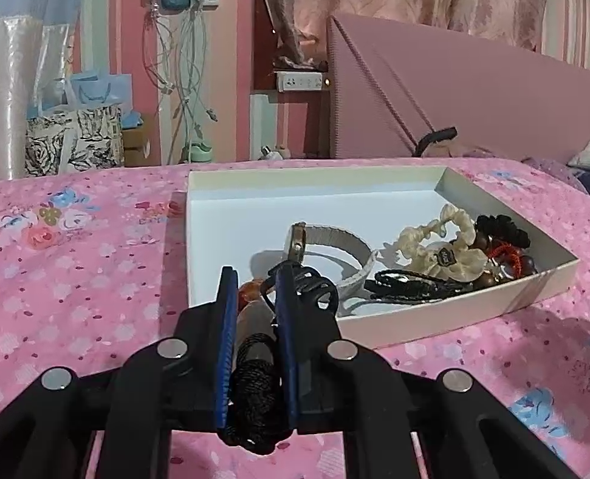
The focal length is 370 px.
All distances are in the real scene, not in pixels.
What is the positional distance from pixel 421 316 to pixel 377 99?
3.342 ft

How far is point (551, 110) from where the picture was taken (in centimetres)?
139.0

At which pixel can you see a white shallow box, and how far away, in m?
(468, 306), 0.237 m

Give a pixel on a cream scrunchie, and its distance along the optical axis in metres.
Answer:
(438, 249), 0.294 metres

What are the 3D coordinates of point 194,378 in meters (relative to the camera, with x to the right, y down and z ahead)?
(-0.020, 0.030, 0.075)

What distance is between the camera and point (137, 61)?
3.125ft

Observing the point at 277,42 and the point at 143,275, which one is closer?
the point at 143,275

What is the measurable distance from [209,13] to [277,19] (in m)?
0.206

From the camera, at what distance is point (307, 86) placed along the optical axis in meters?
1.107

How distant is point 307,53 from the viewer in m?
1.098

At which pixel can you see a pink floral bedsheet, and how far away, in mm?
(13,315), 206 mm

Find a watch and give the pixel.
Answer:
[319, 246]

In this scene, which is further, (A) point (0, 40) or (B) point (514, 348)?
(A) point (0, 40)

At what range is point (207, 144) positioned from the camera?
3.706ft

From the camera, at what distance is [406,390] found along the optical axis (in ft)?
0.229

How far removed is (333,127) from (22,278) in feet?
3.270

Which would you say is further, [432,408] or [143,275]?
[143,275]

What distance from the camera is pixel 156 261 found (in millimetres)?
295

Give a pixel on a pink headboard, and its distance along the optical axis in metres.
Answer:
(468,91), 1.221 metres

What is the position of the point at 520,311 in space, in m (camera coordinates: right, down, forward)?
(0.184, 0.064, 0.264)

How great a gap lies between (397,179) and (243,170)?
0.190m

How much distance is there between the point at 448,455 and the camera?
59 millimetres
